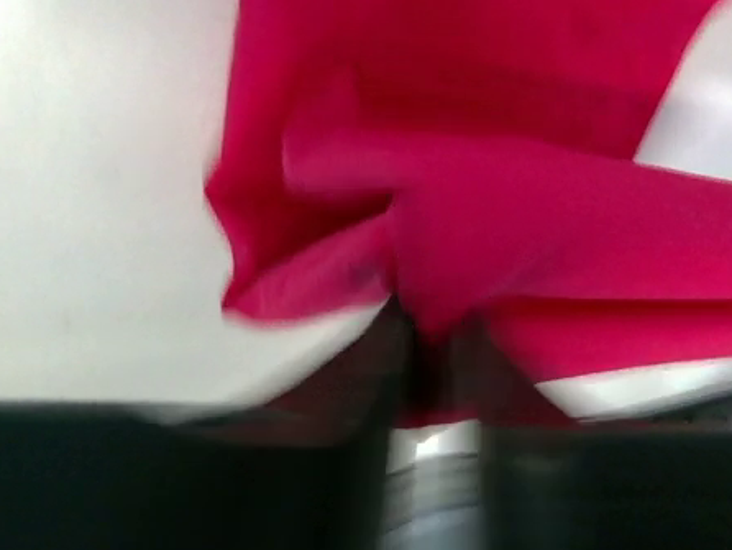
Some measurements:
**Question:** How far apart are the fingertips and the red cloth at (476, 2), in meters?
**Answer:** About 0.154 m

